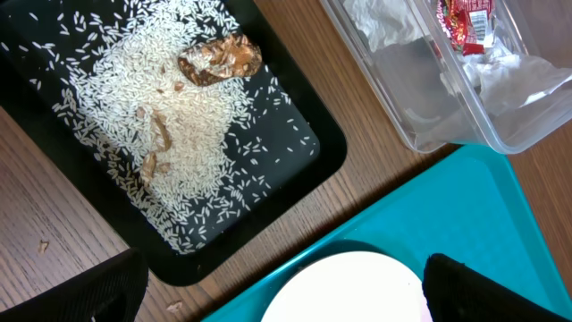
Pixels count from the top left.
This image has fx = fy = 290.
Question: Report the distance the black tray @ x=181, y=269 lies ahead of the fingertips along the gripper's heading. I need it in centimeters.
Answer: 10.6 centimeters

Question: What's the forward offset of the teal tray @ x=458, y=214 from the fingertips along the tool axis? I need it in centimeters.
Answer: 18.9 centimeters

Question: In image space from the wrist cam, does the gripper go up or down toward the black tray @ x=181, y=269?
Answer: Down

Question: Should the hand be moved left or right to match up with the teal tray @ x=458, y=214?
Answer: Right

Question: Find the left/right offset of the black tray @ x=181, y=269 relative to the tips of the gripper. I need it in centimeters.
Answer: Left by 8.7 centimeters

